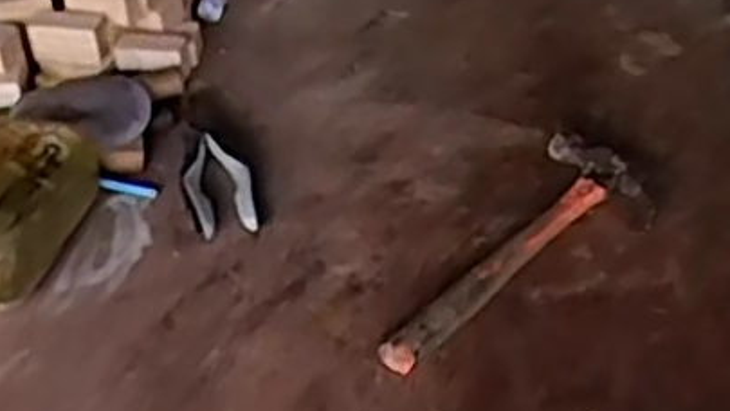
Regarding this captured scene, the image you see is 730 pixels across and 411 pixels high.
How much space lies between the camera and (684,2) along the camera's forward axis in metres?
1.163

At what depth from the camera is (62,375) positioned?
849 mm

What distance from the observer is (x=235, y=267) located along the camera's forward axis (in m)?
0.920

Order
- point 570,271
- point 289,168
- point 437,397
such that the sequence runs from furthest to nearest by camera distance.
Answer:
point 289,168 > point 570,271 > point 437,397

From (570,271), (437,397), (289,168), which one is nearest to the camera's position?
(437,397)

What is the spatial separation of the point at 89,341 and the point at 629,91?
0.537 metres

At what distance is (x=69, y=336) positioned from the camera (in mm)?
874

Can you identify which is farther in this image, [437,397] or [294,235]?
[294,235]

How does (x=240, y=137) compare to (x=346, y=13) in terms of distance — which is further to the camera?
(x=346, y=13)

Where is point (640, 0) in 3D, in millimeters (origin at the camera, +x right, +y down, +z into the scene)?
(302, -226, 1204)

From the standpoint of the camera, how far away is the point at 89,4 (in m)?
1.092

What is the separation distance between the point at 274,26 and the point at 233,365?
1.518 feet

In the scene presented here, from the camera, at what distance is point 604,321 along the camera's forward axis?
0.851m

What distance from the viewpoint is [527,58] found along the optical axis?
1.116 meters

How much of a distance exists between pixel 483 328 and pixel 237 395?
0.185 meters

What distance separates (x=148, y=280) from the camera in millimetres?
914

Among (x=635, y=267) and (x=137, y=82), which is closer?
(x=635, y=267)

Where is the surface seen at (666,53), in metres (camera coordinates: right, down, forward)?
(0.306, -0.156, 1.113)

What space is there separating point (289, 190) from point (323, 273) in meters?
0.098

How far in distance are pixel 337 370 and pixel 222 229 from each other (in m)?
0.177

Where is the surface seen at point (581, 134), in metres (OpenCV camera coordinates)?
(0.193, -0.064, 0.989)

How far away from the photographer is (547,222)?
91.2cm

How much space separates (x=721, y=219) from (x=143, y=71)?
0.557 m
